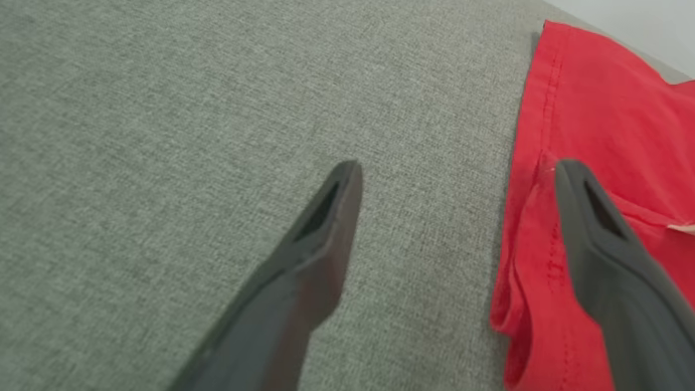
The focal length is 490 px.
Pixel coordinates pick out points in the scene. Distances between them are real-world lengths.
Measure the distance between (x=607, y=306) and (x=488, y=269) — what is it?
0.282ft

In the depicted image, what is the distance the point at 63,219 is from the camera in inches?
5.57

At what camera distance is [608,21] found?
0.493 m

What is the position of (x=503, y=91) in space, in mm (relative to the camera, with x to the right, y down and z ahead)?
(74, -50, 222)

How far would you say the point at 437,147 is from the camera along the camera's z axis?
18.6cm

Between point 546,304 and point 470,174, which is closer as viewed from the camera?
point 546,304

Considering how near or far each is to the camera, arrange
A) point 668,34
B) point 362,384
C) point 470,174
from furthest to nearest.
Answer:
1. point 668,34
2. point 470,174
3. point 362,384

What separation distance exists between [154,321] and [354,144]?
0.083m

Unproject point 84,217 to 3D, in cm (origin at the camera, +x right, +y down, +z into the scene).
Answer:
(-6.8, 0.6, 14.3)

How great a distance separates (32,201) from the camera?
143 millimetres

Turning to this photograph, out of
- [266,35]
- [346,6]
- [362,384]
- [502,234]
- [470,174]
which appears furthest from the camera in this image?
[346,6]

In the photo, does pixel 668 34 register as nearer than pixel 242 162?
No

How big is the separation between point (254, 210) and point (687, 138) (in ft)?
0.679

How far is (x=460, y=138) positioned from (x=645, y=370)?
0.142 metres

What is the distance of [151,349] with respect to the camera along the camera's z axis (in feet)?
0.419

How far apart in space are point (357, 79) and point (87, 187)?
0.332ft

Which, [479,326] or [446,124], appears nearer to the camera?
[479,326]

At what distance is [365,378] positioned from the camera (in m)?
0.132

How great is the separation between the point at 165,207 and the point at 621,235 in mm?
121

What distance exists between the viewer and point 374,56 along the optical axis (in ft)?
0.700

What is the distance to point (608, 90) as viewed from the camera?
22.2cm

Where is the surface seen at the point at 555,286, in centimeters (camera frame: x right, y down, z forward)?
(6.4, 2.9, 14.4)

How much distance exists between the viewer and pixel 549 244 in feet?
0.492
